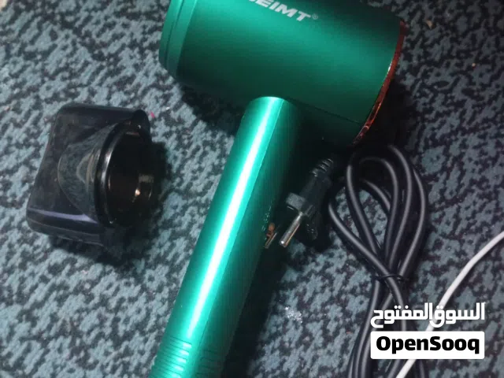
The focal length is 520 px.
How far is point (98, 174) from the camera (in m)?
0.269
